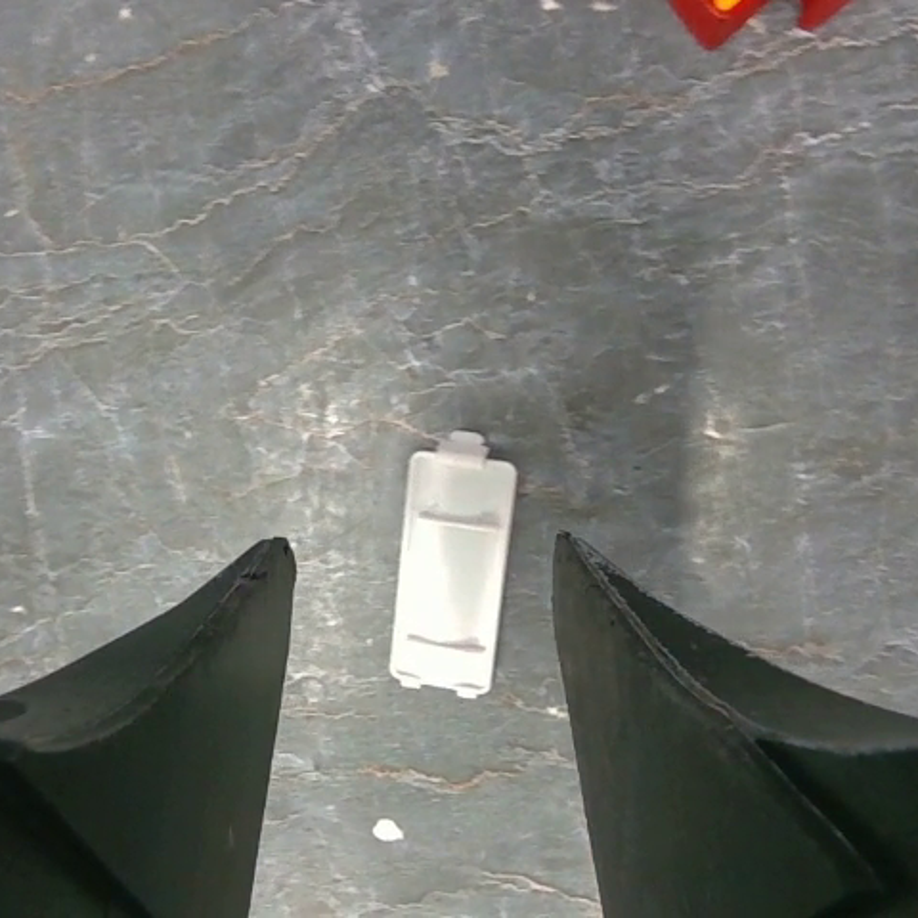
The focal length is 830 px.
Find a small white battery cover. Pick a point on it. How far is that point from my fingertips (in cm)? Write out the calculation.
Where the fingertips would meet: at (420, 556), depth ≈ 14.9 cm
Small white battery cover: at (463, 482), depth ≈ 18.5 cm
Forward = object depth - fingertip depth = 18.5 - 14.9 = 3.6 cm
Right of the fingertips ≈ 0.9 cm
Down from the fingertips ≈ -1.2 cm
Total distance = √(forward² + right² + down²) = √(3.6² + 0.9² + (-1.2)²) = 3.9 cm
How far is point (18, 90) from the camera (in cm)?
19.2
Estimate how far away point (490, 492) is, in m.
0.185
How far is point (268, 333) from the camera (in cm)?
19.0
